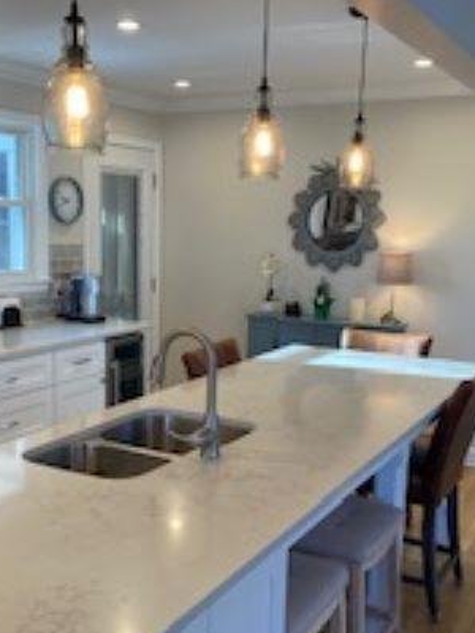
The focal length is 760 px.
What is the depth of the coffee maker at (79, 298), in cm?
497.3
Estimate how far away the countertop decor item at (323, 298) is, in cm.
539.1
